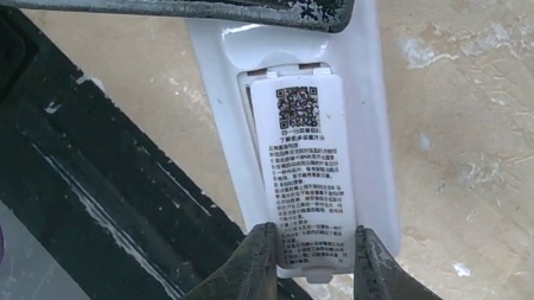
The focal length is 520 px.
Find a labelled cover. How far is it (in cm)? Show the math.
Location: (302, 171)
Endpoints: (287, 65), (332, 274)
Apparent size = sqrt((332 - 287)^2 + (274 - 65)^2) = 214 px
True size ≈ 6.0 cm
Depth = focal length * true size / apparent size = 520 * 6.0 / 214 = 14.6 cm
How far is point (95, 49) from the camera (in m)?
0.318
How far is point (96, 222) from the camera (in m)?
0.327
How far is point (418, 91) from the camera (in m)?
0.272
